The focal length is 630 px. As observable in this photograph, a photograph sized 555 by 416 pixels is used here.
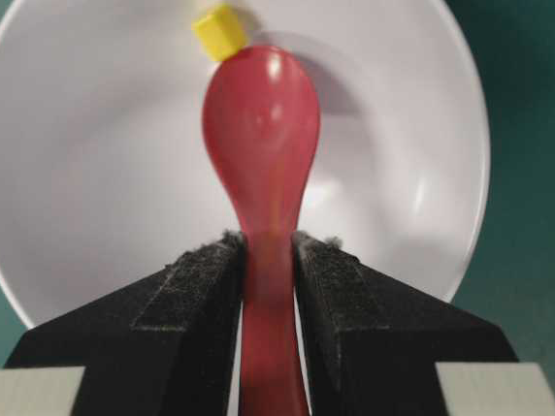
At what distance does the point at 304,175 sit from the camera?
6.65 inches

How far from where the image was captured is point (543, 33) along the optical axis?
0.22m

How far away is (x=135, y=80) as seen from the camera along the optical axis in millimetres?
224

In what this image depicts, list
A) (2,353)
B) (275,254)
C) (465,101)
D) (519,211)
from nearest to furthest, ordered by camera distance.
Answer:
(275,254) → (465,101) → (519,211) → (2,353)

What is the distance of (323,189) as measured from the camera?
22.7 cm

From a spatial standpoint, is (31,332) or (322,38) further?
(322,38)

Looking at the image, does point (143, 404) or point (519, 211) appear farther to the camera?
point (519, 211)

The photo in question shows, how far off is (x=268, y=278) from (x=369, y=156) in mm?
93

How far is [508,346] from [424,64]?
123 millimetres

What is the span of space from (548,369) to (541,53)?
114mm

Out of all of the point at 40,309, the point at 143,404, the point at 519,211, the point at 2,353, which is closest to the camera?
the point at 143,404

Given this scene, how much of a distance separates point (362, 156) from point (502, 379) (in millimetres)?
151

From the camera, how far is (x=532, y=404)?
69 millimetres

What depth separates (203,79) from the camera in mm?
227

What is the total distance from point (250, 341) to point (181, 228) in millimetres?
110

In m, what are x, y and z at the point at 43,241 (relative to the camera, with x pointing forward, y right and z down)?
(0.209, -0.078, 0.011)

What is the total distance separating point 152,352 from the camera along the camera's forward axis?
0.258 ft

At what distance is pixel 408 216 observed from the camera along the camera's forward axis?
0.20 metres

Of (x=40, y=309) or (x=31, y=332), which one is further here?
(x=40, y=309)

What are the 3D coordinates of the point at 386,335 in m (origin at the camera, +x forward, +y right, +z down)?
(0.082, 0.014, 0.017)

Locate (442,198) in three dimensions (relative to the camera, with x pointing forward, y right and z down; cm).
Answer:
(18.7, 4.9, -0.3)

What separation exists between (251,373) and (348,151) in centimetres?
11.6

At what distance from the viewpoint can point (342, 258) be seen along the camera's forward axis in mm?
129
